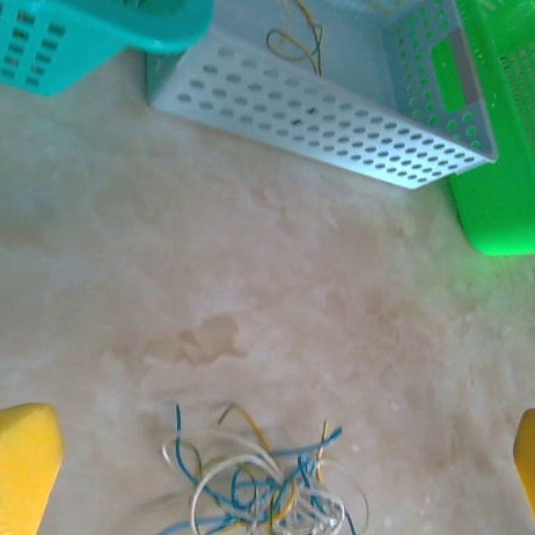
Which vertical rule-of-thirds line is the green basket at column 521, row 204 nearer to: right or left?
Right
If an object at the centre and the teal basket at column 33, row 36 were listed from right to left, would the teal basket at column 33, row 36 be listed before or after the centre object?
After
